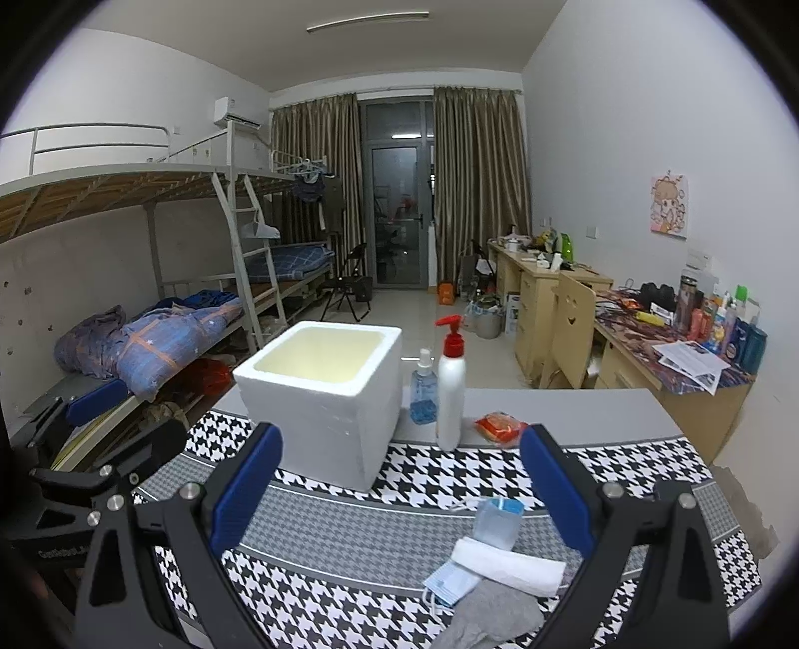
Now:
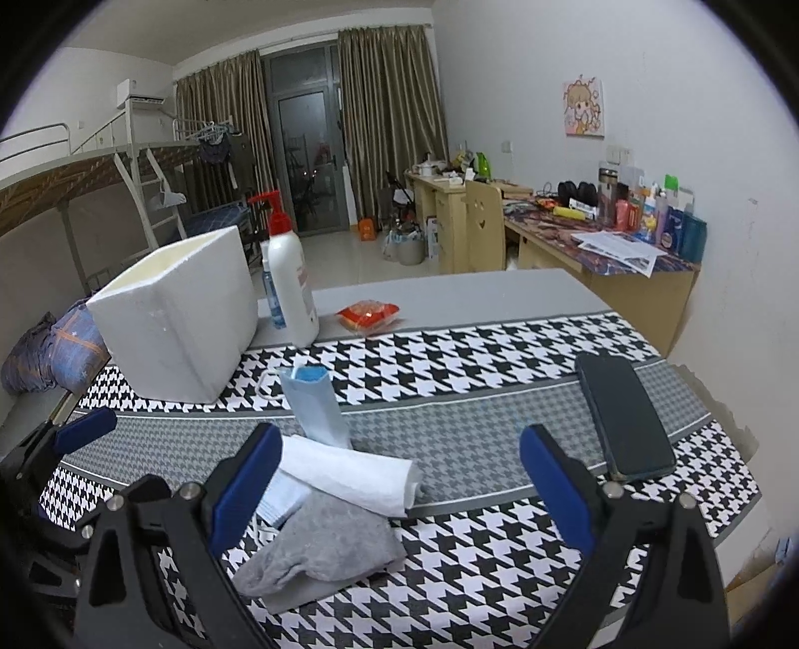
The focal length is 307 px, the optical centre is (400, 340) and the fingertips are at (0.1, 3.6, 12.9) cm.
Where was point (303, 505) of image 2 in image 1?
[477, 590]
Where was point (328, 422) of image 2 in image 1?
[509, 535]
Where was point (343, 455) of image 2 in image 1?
[516, 558]
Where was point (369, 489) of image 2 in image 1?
[535, 581]
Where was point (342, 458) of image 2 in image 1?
[516, 560]
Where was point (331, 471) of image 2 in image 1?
[508, 568]
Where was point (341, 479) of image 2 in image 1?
[515, 574]
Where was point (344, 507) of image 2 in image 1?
[511, 592]
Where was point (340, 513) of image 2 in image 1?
[508, 596]
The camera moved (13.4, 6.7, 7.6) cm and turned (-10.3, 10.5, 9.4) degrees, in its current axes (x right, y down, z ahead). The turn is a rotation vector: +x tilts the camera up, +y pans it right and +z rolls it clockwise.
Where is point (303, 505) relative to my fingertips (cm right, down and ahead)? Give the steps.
Same point in image 1: (477, 590)
Lens distortion: too large to triangulate
Depth: about 18.5 cm
Right of the camera: about -6.8 cm
Down from the camera: about 11.6 cm
Offset = (right, down, depth) - fingertips = (-6.8, 11.6, 18.5) - (0.1, 3.6, 12.9) = (-6.9, 8.0, 5.6) cm
If I closed now, would that point be between the fingertips? no
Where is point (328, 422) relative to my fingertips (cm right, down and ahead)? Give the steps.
Same point in image 1: (509, 535)
Lens distortion: too large to triangulate
Depth: about 20.5 cm
Right of the camera: about -5.0 cm
Down from the camera: about 5.7 cm
Offset = (right, down, depth) - fingertips = (-5.0, 5.7, 20.5) - (0.1, 3.6, 12.9) = (-5.1, 2.1, 7.6) cm
If I closed now, would that point be between the fingertips? no
